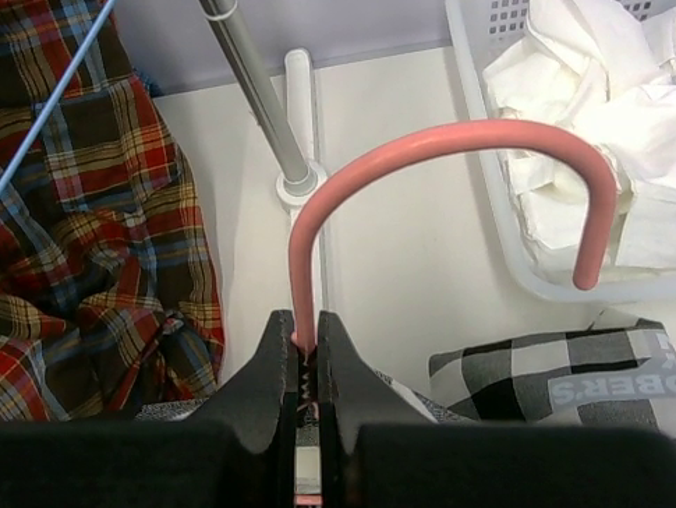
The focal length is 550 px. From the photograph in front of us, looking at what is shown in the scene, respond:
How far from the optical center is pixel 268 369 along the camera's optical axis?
0.101 meters

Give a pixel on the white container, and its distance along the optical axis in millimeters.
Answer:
[477,13], 560 millimeters

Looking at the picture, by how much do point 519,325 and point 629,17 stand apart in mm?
277

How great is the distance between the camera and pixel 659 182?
0.414 metres

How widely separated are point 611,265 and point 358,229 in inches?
9.25

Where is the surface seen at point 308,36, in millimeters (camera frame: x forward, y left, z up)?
(647, 35, 258)

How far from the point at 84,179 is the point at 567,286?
1.361 feet

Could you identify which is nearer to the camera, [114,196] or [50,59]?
[50,59]

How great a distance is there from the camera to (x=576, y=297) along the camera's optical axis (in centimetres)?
39.4

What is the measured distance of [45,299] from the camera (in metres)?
0.484

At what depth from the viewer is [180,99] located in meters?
0.678

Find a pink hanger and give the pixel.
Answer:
[449, 144]

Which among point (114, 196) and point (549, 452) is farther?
point (114, 196)

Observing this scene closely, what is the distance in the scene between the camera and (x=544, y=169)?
0.461m

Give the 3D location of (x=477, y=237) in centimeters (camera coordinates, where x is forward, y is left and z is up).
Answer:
(54.0, -13.6, 1.6)

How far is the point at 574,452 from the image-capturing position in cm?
3.3

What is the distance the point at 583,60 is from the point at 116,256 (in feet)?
1.530

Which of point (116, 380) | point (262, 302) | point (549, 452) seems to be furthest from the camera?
point (262, 302)

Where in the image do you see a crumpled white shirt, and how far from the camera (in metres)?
(618, 123), 0.464 metres

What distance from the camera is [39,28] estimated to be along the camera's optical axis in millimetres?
398
